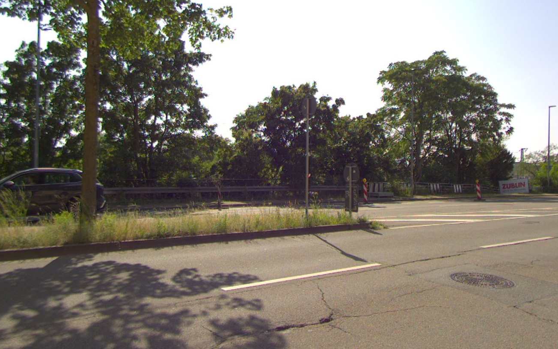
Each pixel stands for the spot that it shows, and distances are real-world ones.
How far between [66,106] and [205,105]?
7.99 m

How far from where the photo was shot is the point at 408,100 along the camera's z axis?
4291cm

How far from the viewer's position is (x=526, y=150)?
219 feet

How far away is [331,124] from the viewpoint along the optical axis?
29615 millimetres

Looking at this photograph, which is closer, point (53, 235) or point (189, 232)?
point (53, 235)

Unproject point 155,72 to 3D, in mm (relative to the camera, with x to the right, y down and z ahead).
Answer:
(-6860, -5428, 23189)

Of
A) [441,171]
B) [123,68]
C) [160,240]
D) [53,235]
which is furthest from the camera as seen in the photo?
[441,171]

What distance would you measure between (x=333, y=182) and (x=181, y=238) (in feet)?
76.1

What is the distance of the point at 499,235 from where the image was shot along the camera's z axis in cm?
970

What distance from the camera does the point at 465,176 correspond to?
4685cm

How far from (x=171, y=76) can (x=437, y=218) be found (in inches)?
614

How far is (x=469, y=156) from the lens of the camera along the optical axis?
162 feet

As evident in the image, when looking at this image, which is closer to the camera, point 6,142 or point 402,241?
point 402,241

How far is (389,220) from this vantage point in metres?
11.9

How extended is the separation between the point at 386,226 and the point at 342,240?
2.73m

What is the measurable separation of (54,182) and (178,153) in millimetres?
11592

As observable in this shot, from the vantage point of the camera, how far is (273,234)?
29.3ft

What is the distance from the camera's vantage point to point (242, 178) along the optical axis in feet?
89.5

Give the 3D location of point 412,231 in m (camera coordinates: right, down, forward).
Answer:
(3.11, 1.26, 9.86)

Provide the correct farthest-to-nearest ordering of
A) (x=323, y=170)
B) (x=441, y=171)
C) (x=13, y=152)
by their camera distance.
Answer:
(x=441, y=171) → (x=323, y=170) → (x=13, y=152)

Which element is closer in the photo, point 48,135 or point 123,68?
point 48,135

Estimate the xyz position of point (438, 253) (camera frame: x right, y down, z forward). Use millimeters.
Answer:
(2766, 1315, 7338)

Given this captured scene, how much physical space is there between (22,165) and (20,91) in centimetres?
321
